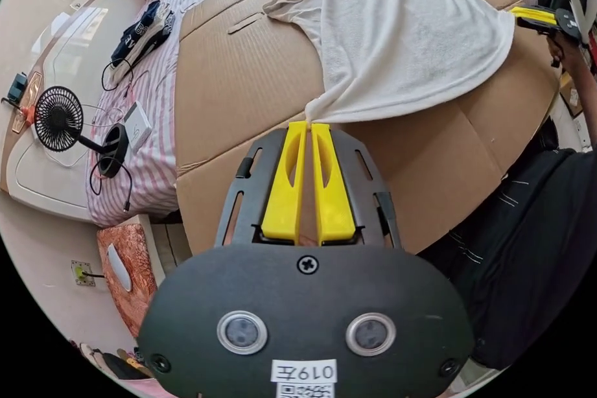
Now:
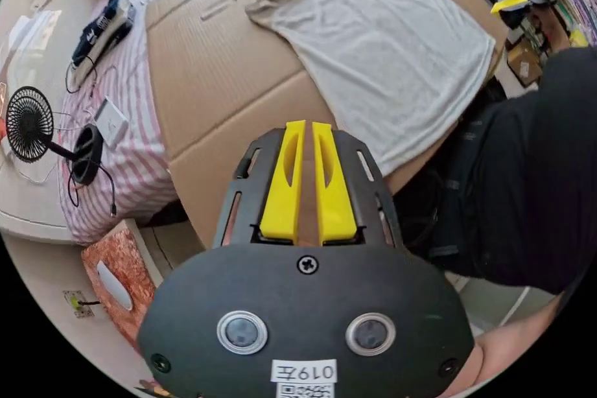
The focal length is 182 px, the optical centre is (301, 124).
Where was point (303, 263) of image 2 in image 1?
on the gripper
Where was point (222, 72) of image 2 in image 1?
[237, 94]
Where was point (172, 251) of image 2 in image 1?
[178, 249]
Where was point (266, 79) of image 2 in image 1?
[278, 107]
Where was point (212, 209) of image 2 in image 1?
[207, 232]
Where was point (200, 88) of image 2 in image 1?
[215, 108]
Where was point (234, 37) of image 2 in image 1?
[255, 56]
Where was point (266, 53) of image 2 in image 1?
[283, 76]
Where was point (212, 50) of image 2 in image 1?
[232, 68]
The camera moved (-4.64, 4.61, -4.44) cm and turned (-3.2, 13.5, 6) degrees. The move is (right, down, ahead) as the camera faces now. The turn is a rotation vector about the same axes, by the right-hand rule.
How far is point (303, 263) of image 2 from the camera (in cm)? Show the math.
In image 1: it moves with the camera, so can't triangulate
Depth by eye ≈ 4.9 cm
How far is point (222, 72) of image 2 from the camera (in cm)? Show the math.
In image 1: (237, 94)
Lens distortion: too large to triangulate
Depth by eye ≈ 34.8 cm
